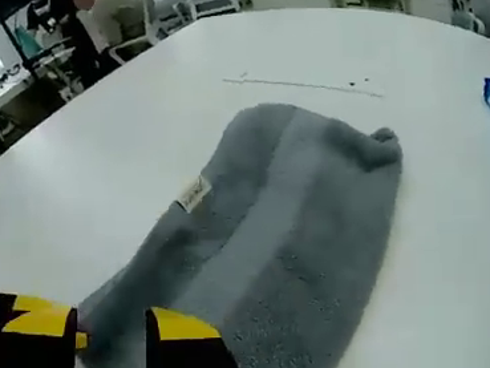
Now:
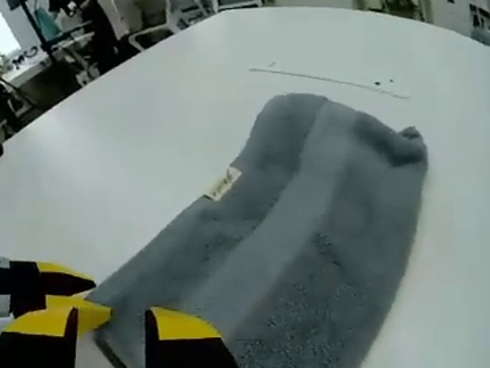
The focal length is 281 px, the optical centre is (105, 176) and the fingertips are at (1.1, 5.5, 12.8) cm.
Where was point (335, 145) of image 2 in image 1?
[303, 156]
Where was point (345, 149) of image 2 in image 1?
[314, 159]
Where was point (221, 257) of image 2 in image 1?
[189, 276]
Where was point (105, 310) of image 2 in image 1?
[82, 335]
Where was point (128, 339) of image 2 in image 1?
[110, 360]
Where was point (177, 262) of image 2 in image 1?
[148, 280]
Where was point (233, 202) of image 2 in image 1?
[202, 218]
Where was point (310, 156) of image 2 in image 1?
[277, 170]
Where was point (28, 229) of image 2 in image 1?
[15, 250]
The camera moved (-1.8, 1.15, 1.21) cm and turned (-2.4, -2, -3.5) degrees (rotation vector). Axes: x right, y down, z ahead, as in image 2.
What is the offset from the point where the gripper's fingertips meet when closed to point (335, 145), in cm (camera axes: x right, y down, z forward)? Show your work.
In image 1: (303, 156)
Lens distortion: too large to triangulate
Depth ≈ 18.4 cm
Right of the camera ≈ 20.1 cm
Down from the camera ≈ -2.8 cm
Offset = (right, down, depth) - fingertips = (20.1, -2.8, 18.4) - (1.1, 5.5, 12.8) = (19.0, -8.3, 5.6) cm
Would closing now pinch that exact spot? no
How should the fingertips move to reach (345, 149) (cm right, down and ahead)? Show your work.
In image 1: (314, 159)
Lens distortion: too large to triangulate
Depth ≈ 17.5 cm
Right of the camera ≈ 20.6 cm
Down from the camera ≈ -2.4 cm
Offset = (right, down, depth) - fingertips = (20.6, -2.4, 17.5) - (1.1, 5.5, 12.8) = (19.5, -7.9, 4.7) cm
Would closing now pinch that exact spot? no
